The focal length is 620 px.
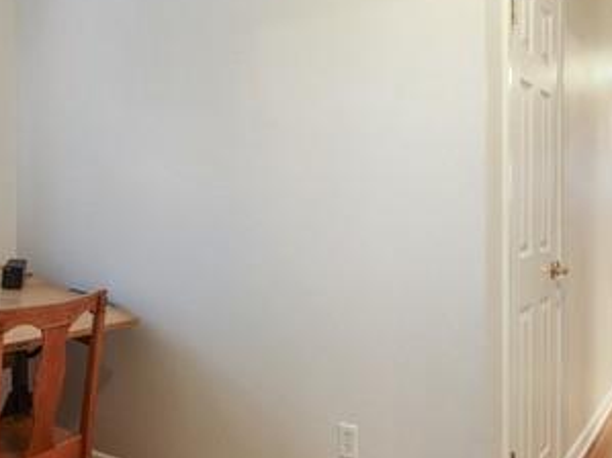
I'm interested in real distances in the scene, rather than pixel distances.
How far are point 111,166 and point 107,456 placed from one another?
130cm

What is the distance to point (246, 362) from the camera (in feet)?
7.79

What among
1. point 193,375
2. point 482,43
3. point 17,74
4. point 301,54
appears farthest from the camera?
point 17,74

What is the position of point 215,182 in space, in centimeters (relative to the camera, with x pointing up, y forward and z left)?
(18, 243, 34)

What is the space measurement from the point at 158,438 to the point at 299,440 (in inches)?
29.5

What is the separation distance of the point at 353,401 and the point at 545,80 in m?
1.41

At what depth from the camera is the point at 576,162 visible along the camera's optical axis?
275cm

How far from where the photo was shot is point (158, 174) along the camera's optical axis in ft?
8.63

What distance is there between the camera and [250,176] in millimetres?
2325

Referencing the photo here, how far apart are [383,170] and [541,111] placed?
78cm

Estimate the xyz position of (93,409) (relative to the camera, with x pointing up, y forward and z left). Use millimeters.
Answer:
(-596, 2135, 693)

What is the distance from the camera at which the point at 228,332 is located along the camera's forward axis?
7.96 ft

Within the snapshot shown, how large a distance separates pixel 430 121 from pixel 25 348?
153cm

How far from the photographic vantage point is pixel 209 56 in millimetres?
2441

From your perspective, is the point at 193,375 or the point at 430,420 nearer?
the point at 430,420

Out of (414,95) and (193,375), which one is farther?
(193,375)

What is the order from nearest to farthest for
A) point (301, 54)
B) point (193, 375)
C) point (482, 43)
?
point (482, 43), point (301, 54), point (193, 375)

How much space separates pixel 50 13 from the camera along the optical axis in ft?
10.1

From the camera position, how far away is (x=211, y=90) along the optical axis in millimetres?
2436

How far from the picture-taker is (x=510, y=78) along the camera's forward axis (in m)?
1.93

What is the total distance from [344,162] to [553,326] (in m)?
1.13

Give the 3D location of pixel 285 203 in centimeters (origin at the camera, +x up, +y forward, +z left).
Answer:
(9, 223, 7)

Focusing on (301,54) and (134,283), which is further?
(134,283)
